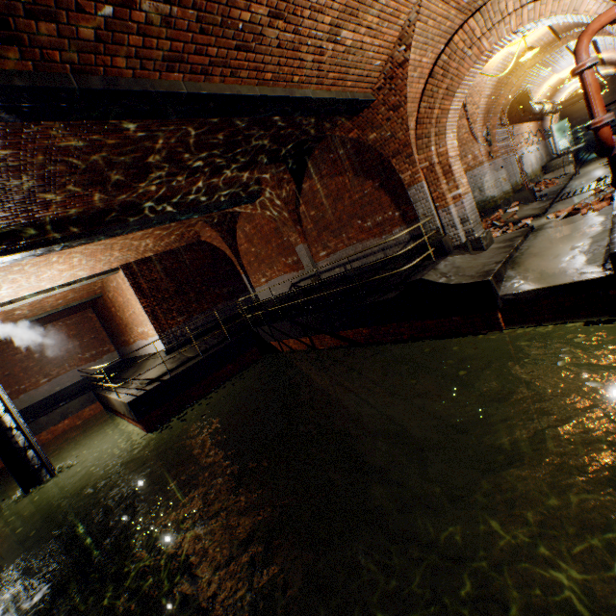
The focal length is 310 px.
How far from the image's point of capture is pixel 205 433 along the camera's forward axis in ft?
35.6

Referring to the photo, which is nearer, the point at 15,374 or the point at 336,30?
the point at 336,30

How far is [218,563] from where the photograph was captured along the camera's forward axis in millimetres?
8742

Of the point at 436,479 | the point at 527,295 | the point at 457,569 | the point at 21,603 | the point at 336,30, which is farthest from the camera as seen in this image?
the point at 21,603

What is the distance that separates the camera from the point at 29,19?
2.63 m

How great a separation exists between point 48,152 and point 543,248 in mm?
9188

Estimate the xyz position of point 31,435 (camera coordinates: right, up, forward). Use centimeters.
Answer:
(-858, -396, 955)

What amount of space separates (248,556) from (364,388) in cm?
575

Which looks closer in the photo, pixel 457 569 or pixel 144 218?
pixel 457 569

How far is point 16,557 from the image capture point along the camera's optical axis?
11.2 metres

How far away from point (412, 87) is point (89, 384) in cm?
2136

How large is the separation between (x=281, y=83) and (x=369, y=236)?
5.60 m

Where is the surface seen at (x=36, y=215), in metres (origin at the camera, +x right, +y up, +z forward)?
(-5.30, 1.81, 6.00)

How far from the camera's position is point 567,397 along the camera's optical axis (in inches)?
239

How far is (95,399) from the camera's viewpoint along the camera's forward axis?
55.9 feet

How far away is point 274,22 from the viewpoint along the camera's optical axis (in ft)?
13.1

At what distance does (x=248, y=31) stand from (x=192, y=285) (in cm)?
1106

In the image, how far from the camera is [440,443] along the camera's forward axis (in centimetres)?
827

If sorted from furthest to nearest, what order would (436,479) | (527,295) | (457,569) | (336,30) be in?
(436,479) > (457,569) > (527,295) > (336,30)

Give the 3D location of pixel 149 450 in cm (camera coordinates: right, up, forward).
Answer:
(-587, -530, 1142)

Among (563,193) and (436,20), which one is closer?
(436,20)

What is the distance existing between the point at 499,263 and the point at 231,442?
33.7ft

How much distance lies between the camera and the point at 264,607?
7.35m
